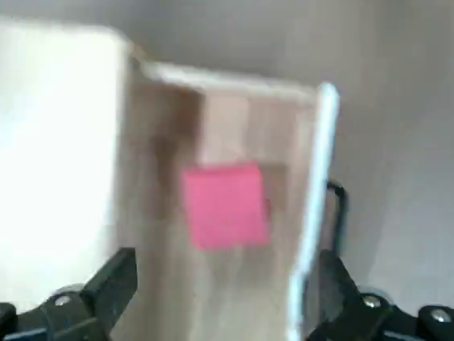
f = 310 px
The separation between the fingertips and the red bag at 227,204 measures 108mm.
